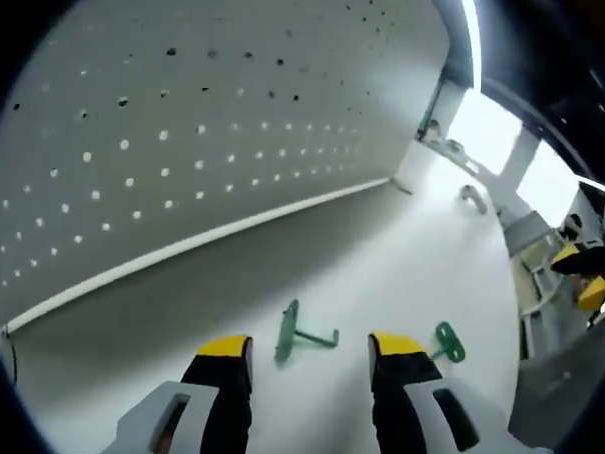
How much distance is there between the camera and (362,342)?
0.139 m

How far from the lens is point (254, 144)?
0.155 m

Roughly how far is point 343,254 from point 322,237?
0.095 feet

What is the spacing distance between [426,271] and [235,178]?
9.14 inches

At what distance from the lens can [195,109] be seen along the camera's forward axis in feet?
0.345

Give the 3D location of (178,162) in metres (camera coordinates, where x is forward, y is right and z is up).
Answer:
(0.119, -0.082, 0.043)

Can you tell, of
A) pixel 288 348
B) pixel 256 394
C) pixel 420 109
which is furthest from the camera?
pixel 420 109

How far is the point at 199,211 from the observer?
157mm

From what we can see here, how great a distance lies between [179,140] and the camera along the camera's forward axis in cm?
11.1

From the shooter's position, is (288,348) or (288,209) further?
(288,209)

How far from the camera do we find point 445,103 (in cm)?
330.9

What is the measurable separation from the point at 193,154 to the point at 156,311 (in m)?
0.112

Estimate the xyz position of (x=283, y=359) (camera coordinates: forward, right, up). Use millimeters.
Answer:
(116, -13, -84)

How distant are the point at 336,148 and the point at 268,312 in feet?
0.612

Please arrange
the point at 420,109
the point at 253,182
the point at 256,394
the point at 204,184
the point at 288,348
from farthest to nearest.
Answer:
the point at 420,109
the point at 253,182
the point at 204,184
the point at 288,348
the point at 256,394

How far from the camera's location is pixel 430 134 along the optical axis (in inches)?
111.73

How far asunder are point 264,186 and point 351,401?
0.189 m

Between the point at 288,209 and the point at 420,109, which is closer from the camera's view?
the point at 288,209

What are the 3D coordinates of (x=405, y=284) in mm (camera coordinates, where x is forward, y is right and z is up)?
(197, 107, -59)

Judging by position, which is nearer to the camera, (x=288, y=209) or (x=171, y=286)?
(x=171, y=286)

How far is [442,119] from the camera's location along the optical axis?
11.488ft

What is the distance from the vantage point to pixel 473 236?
0.351 meters

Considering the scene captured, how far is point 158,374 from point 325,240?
193 millimetres
